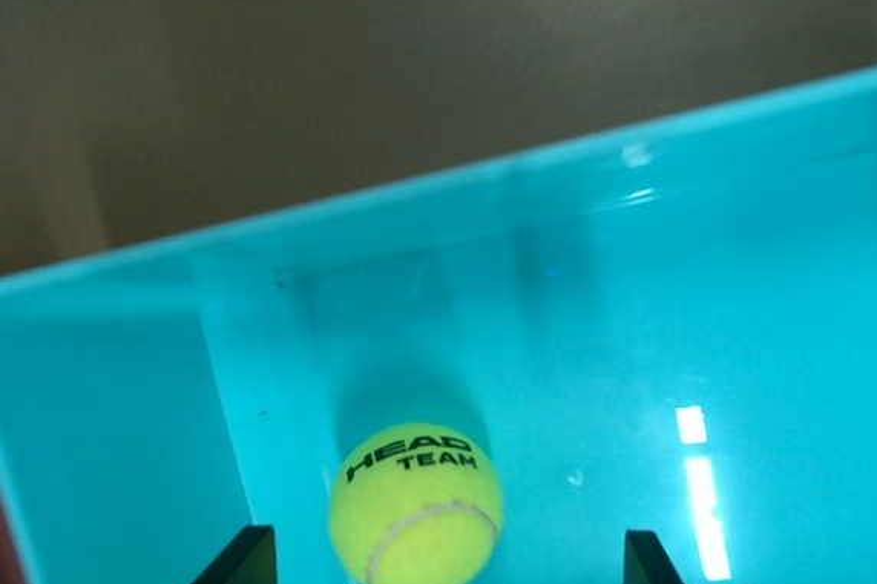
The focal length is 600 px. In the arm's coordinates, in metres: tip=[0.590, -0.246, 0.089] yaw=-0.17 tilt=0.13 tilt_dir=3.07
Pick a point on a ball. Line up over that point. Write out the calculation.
Ball: pixel (417, 501)
Going straight down, the gripper lands at: (476, 486)
Offset right in the picture ≈ -0.019 m
Offset up in the picture ≈ -0.003 m
Picture right, in the arm's axes = (cos(yaw), sin(yaw)) = (cos(-0.17), sin(-0.17)) = (0.986, -0.169)
Picture up, in the arm's axes = (-sin(yaw), cos(yaw)) = (0.169, 0.986)
Move = offset right · picture right + offset up · picture up = -0.019 · (0.986, -0.169) + (-0.003) · (0.169, 0.986) = (-0.019, 0.000) m
Target = tip + move = (0.590, -0.246) + (-0.019, 0.000) = (0.571, -0.246) m
Distance to move = √((-0.019)² + 0.000²) = 0.019 m
Lined up before moving (within 0.02 m)? 0.019 < 0.02, so yes
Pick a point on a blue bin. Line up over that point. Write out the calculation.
Blue bin: pixel (699, 324)
Going straight down, the gripper lands at: (476, 486)
Offset right in the picture ≈ 0.083 m
Offset up in the picture ≈ 0.050 m
Picture right, in the arm's axes = (cos(yaw), sin(yaw)) = (cos(-0.17), sin(-0.17)) = (0.986, -0.169)
Picture up, in the arm's axes = (-sin(yaw), cos(yaw)) = (0.169, 0.986)
Move = offset right · picture right + offset up · picture up = 0.083 · (0.986, -0.169) + 0.050 · (0.169, 0.986) = (0.090, 0.035) m
Target = tip + move = (0.590, -0.246) + (0.090, 0.035) = (0.680, -0.211) m
Distance to move = √(0.090² + 0.035²) = 0.097 m
Lined up before moving (within 0.02 m)? 0.097 ≥ 0.02, so no
